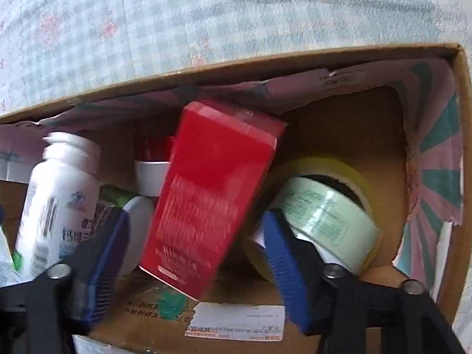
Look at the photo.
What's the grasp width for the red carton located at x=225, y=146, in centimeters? The red carton located at x=225, y=146: about 4.3 centimeters.
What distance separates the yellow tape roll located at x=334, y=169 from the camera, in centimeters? Maybe 15.2 centimeters.
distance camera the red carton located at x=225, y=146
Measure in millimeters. Close to 134 millimeters.
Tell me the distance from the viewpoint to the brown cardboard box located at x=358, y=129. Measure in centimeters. It's 17.5 centimeters away.
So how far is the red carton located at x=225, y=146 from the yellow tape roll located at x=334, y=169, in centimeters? My estimate is 7.1 centimeters.
